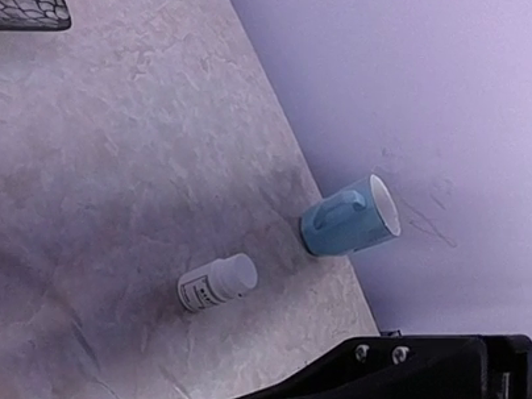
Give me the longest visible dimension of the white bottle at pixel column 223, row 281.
It measures roughly 6.6 cm.

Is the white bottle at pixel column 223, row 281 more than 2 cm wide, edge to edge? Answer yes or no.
Yes

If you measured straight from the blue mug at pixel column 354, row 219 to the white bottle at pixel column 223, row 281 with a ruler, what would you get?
My estimate is 23.8 cm.

